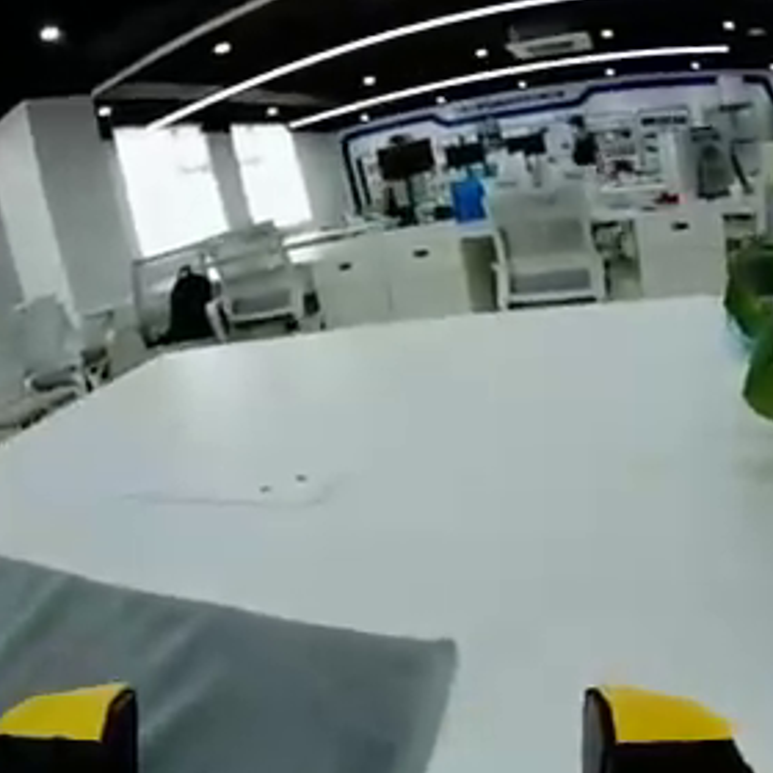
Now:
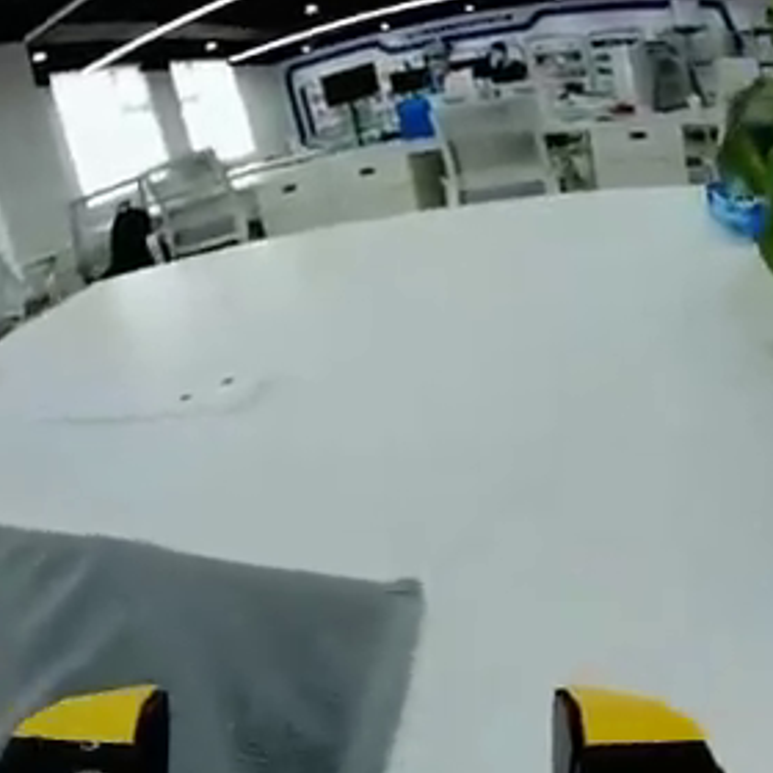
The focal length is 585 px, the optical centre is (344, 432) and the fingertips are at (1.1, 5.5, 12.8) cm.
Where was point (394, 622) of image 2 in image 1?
[432, 674]
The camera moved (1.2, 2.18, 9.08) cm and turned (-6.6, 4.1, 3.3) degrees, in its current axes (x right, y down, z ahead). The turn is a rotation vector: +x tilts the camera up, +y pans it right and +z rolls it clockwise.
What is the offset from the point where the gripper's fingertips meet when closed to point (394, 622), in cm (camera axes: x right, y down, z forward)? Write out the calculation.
Match in image 1: (432, 674)
Lens distortion: too large to triangulate
Depth ~ 19.8 cm
Right of the camera ~ 1.8 cm
Down from the camera ~ 6.7 cm
From the fingertips = (right, down, depth) - fingertips = (1.8, 6.7, 19.8) - (1.1, 5.5, 12.8) = (0.7, 1.2, 7.0) cm
Would the fingertips close on that exact spot? no
